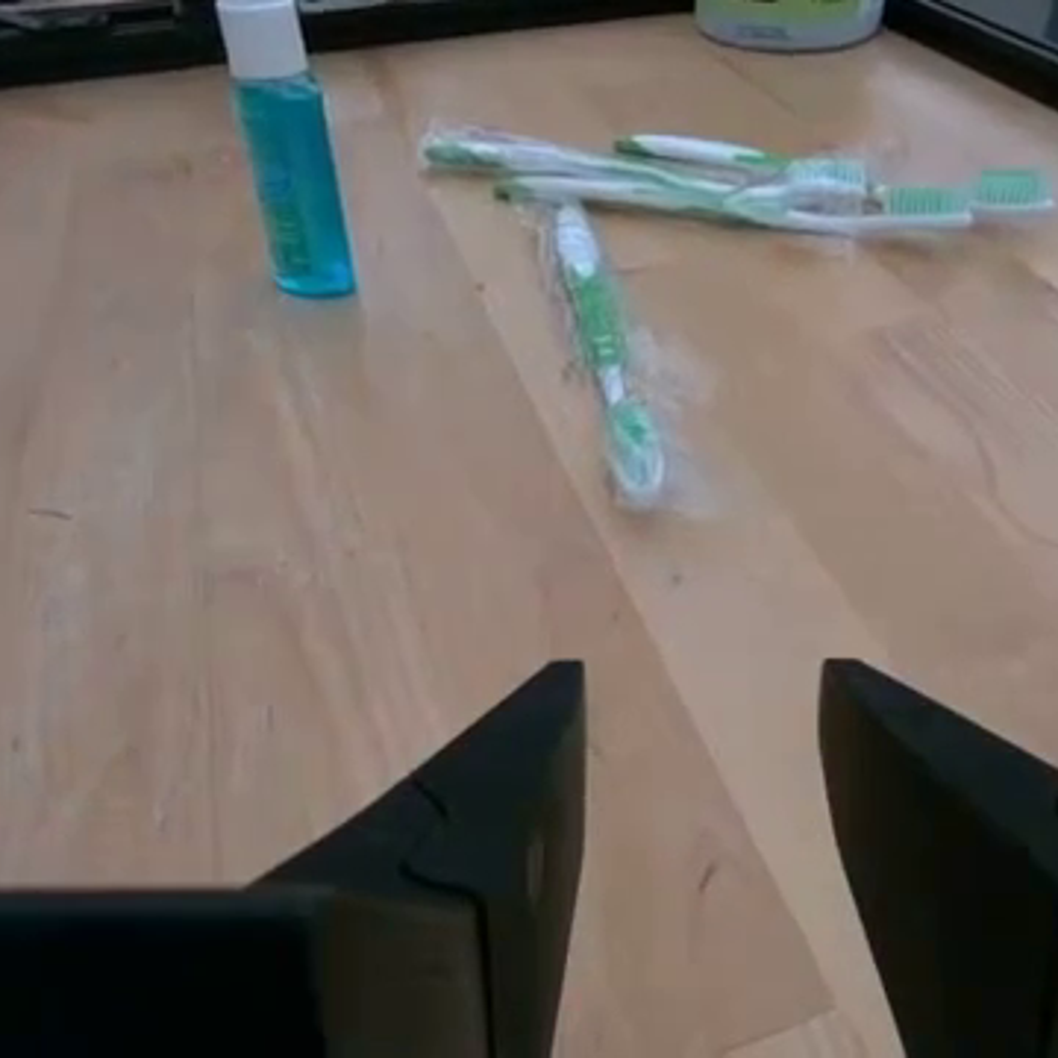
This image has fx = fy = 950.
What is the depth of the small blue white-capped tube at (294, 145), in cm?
30.1
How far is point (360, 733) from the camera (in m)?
0.194
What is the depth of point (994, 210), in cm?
34.7
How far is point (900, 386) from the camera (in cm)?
28.3
